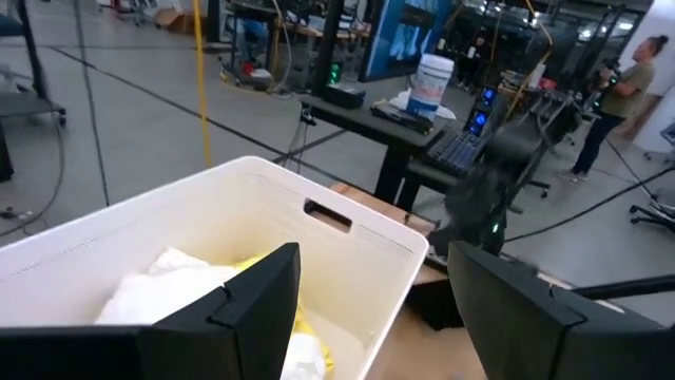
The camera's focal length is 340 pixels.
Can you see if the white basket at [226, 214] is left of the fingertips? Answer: yes
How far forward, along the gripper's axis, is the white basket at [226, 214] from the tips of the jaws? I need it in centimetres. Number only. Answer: 36.0
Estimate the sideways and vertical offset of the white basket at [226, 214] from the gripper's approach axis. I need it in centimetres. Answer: 17.8 left / 14.3 down
